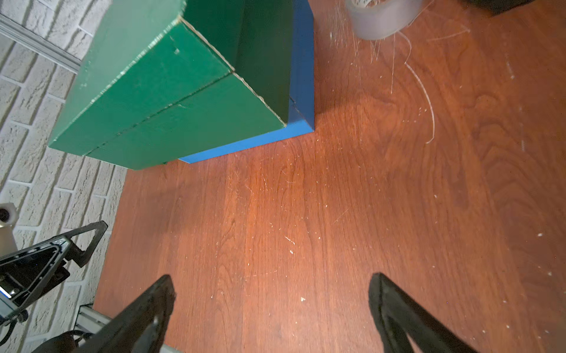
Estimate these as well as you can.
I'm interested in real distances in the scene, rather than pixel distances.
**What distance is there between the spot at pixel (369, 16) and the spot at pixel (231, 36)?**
Approximately 247 millimetres.

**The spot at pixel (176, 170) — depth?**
That's 517 millimetres.

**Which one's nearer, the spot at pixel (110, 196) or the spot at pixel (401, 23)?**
The spot at pixel (401, 23) is closest.

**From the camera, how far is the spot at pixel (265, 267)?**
Roughly 303 millimetres from the viewpoint.

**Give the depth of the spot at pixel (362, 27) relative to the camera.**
Estimated at 296 millimetres.

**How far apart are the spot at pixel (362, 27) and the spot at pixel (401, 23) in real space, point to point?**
Around 51 millimetres, point to point.

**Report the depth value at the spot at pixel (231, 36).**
It's roughly 135 millimetres from the lens.

